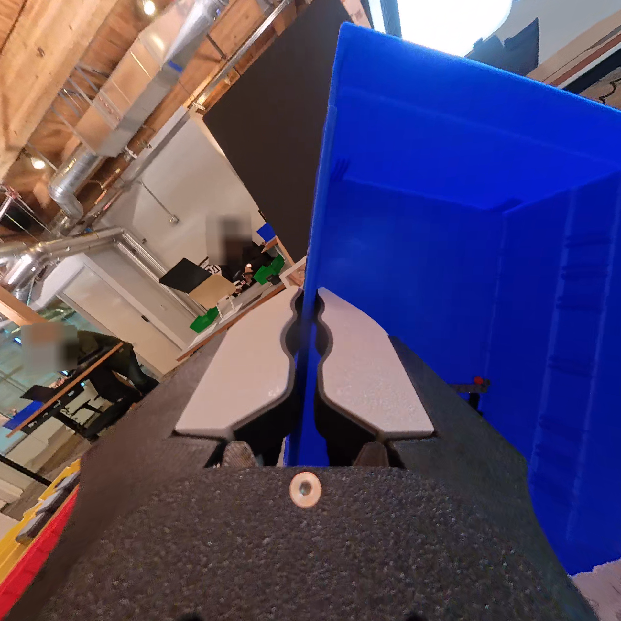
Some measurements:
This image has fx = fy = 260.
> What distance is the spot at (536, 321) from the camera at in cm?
~21.3 cm
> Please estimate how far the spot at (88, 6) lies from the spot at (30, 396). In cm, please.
~350.4 cm
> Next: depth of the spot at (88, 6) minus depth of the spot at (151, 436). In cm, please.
~198.4 cm
